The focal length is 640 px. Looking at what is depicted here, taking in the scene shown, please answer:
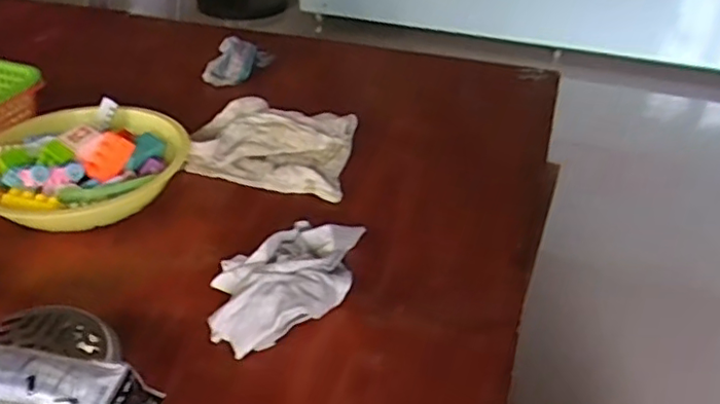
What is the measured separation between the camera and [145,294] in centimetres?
66.1

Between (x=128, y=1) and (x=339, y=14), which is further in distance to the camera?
(x=339, y=14)

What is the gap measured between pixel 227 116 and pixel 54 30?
2.103 feet

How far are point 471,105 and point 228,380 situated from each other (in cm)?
72.3

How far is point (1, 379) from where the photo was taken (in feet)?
1.577

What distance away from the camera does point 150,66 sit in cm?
107.5

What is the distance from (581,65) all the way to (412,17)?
0.696m

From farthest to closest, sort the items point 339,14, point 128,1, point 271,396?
point 339,14 → point 128,1 → point 271,396

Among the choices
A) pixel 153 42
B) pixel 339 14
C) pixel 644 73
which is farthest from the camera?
pixel 339 14

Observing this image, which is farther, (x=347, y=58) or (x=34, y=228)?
(x=347, y=58)

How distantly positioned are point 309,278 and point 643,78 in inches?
84.16

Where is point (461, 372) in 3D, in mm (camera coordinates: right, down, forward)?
(90, 151, 565)

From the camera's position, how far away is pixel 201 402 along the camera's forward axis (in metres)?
0.533

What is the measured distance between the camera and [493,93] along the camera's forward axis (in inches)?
43.46

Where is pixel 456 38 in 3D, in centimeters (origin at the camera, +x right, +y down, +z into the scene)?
(37.0, -62.9, 247.3)

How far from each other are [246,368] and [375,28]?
201.1cm

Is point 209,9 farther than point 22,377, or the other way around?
point 209,9

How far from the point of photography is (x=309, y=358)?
581mm

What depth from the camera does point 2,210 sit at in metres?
0.668

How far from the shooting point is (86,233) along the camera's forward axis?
0.713m

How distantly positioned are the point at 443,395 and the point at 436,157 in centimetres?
63.6

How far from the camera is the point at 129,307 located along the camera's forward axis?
2.121ft

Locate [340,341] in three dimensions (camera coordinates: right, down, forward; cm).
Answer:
(-1.8, 13.1, 59.5)
